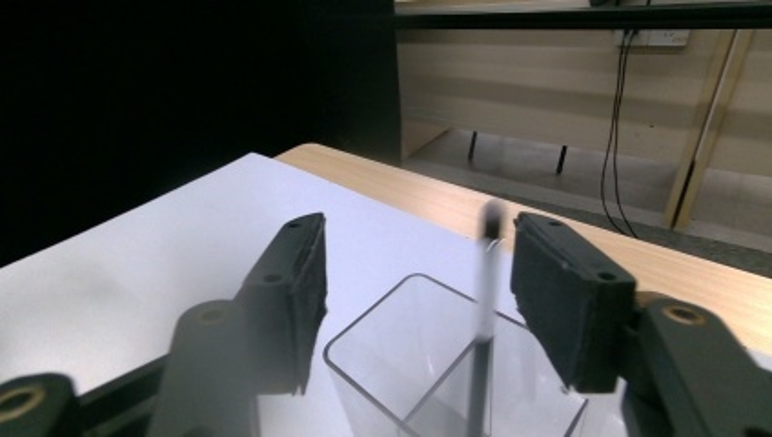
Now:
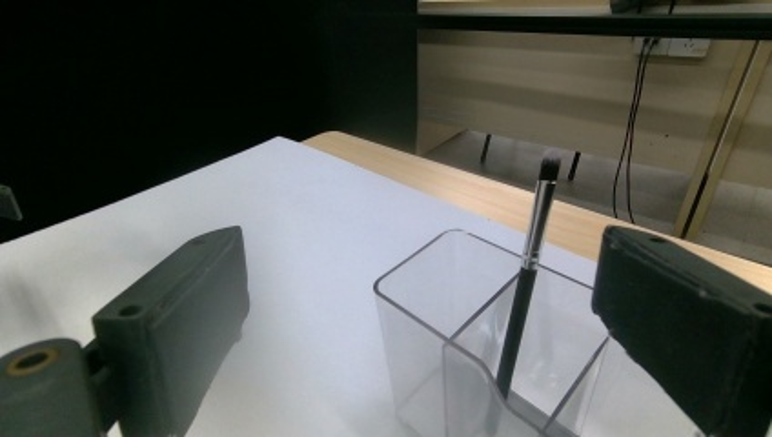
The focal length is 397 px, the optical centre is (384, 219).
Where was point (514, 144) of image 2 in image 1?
[501, 140]
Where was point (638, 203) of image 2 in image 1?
[627, 193]
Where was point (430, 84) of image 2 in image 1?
[413, 84]
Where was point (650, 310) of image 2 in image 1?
on the gripper
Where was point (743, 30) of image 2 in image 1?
[722, 19]
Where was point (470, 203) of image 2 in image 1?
[450, 217]
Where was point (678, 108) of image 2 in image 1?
[661, 98]
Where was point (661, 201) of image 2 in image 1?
[650, 190]
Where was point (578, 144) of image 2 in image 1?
[564, 138]
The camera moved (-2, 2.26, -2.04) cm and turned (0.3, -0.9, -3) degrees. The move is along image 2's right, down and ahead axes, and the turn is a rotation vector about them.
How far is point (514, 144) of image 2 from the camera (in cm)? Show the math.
Same point in image 1: (501, 140)
Lens distortion: small
Corrected for the turn = (501, 140) rotated by (-0.3, 0.9, 3) degrees = (512, 148)
Shift in y = 148 - 144 = 4 px, too small to triangulate
Depth by eye ≈ 208.6 cm
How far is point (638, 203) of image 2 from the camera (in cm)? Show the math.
Same point in image 1: (627, 193)
Lens distortion: small
Corrected for the turn = (627, 193) rotated by (-0.3, 0.9, 3) degrees = (637, 208)
Shift in y = 208 - 203 = 5 px, too small to triangulate
Depth by eye ≈ 148.7 cm
